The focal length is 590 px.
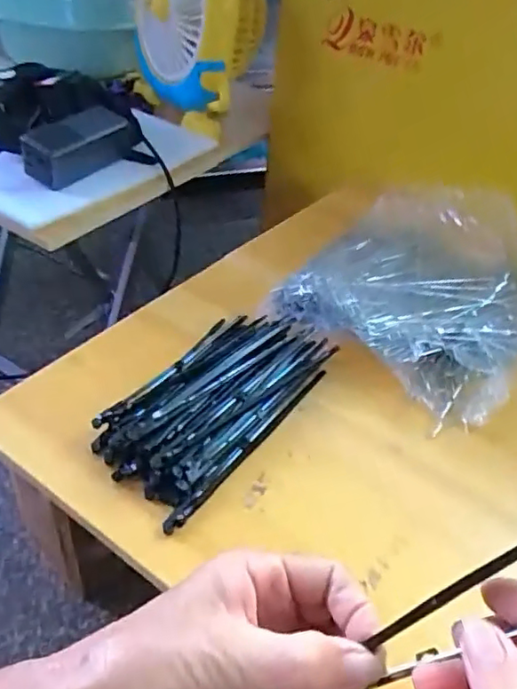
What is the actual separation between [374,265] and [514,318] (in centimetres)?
13.4

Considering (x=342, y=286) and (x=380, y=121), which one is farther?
(x=380, y=121)

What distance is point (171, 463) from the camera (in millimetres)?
385

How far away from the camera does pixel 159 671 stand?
0.22 metres

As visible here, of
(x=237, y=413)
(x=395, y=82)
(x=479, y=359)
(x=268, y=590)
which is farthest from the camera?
(x=395, y=82)

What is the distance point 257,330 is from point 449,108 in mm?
467

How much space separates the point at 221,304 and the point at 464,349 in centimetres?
21.5

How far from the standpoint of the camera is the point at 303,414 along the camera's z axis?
0.45 m

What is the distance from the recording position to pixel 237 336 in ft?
1.64

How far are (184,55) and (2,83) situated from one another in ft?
0.82

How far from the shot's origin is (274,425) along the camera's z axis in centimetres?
44.0

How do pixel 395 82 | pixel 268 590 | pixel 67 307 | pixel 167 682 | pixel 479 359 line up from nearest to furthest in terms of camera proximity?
pixel 167 682 → pixel 268 590 → pixel 479 359 → pixel 395 82 → pixel 67 307

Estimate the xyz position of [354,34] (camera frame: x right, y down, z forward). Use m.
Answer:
(0.119, -0.381, 0.716)

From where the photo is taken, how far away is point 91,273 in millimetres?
1351

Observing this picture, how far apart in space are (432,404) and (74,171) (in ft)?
1.61

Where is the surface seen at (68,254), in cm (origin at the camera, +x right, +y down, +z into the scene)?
(-42.1, -20.0, 131.0)

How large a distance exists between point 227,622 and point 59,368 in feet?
0.99

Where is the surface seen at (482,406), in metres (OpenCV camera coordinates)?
(0.175, 0.048, 0.460)

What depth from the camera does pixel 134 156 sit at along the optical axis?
2.429 ft

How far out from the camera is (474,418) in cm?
45.2

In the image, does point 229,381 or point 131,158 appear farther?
point 131,158

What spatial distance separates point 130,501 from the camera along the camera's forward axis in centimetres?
38.7

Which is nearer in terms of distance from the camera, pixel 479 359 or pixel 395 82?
pixel 479 359
